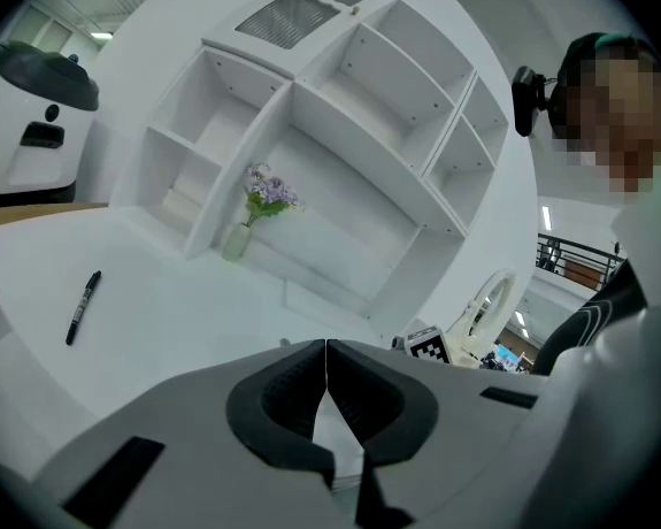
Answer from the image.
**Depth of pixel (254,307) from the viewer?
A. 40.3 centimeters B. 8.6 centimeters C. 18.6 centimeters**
A.

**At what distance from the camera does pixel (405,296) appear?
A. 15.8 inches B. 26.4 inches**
B.

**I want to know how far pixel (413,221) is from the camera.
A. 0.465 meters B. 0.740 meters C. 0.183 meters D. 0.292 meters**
B.

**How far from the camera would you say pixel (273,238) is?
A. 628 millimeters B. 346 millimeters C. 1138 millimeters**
A.

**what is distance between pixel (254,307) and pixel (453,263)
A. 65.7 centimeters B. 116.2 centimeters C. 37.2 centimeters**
A.

